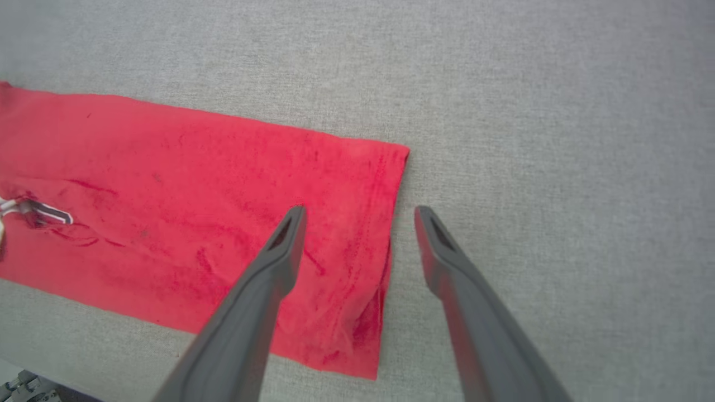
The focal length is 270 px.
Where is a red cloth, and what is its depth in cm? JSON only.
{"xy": [177, 182], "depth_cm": 19.0}
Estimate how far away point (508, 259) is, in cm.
15.8
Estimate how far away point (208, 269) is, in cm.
17.5
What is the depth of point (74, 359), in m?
0.196
